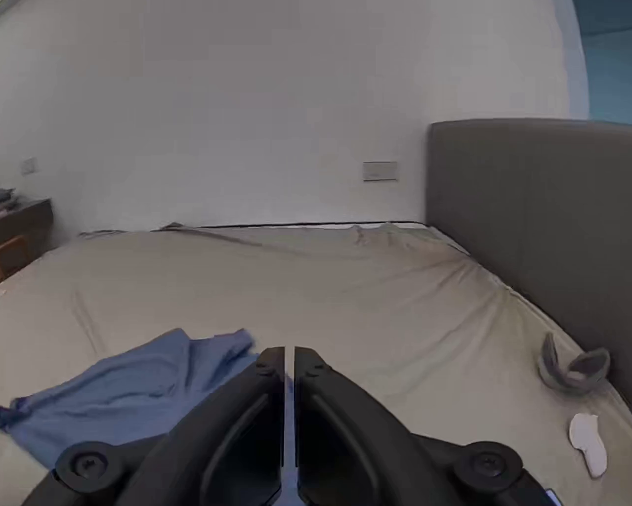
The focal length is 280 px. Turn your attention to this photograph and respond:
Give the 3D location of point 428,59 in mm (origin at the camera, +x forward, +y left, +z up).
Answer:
(1096, -576, 929)

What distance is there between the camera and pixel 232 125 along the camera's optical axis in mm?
1193

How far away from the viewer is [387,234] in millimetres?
1228

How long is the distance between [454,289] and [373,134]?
0.834 metres

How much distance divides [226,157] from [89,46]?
3.618ft

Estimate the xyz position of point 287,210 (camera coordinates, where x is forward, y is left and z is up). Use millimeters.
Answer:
(1379, 141, 210)

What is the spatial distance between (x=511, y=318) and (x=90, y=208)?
2.006 meters

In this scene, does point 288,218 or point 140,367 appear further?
point 288,218

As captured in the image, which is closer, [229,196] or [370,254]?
[370,254]

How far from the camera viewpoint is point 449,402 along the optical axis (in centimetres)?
42.8

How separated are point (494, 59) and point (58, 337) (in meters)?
2.150

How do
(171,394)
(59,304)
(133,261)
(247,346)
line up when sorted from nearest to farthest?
(171,394), (247,346), (59,304), (133,261)

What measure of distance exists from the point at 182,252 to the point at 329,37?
3.862ft

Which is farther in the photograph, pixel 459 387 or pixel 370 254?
pixel 370 254

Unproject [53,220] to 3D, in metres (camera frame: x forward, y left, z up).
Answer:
(1.290, 1.712, 0.189)

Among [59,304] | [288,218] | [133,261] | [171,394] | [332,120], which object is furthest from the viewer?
[288,218]

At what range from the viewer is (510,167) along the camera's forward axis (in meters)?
0.700

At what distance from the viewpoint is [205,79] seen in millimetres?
1090

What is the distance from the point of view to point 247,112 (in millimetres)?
1174

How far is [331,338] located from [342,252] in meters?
0.488

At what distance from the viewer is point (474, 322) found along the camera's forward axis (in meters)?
0.628

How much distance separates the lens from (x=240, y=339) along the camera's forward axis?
583 mm

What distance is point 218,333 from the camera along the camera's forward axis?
24.15 inches
